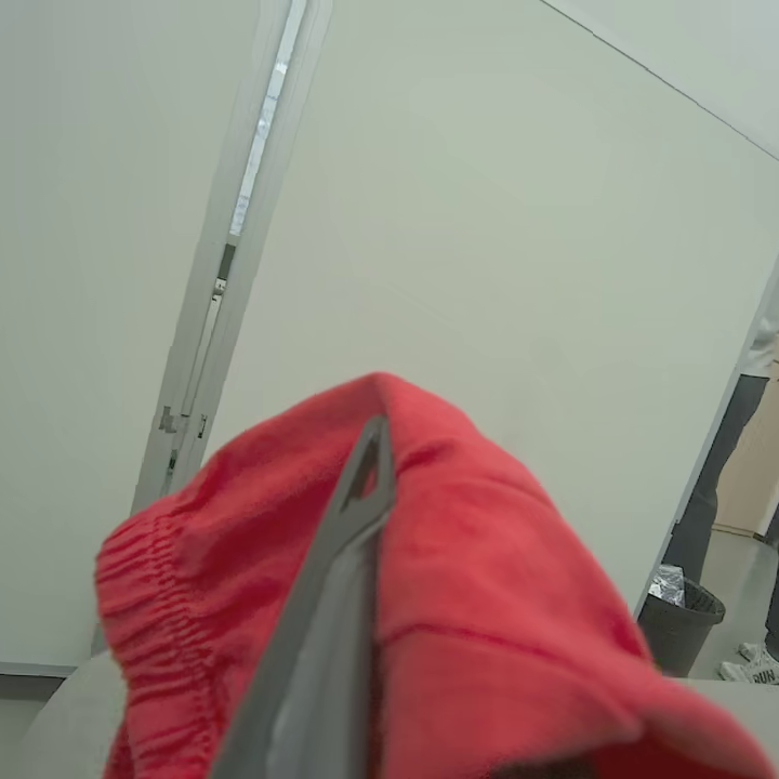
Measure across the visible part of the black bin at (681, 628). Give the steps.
True size ≈ 16.9 cm
Edge pixels: (643, 604), (703, 643)
Apparent size = sqrt((703 - 643)^2 + (643 - 604)^2) = 72 px
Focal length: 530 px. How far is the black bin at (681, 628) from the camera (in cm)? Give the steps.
Depth = focal length * true size / apparent size = 530 * 16.9 / 72 = 124.4 cm
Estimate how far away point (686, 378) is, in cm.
105.0
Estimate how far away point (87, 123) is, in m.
0.65
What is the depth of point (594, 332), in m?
0.96
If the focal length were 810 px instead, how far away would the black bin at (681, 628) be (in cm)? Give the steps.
Depth = focal length * true size / apparent size = 810 * 16.9 / 72 = 190.1 cm
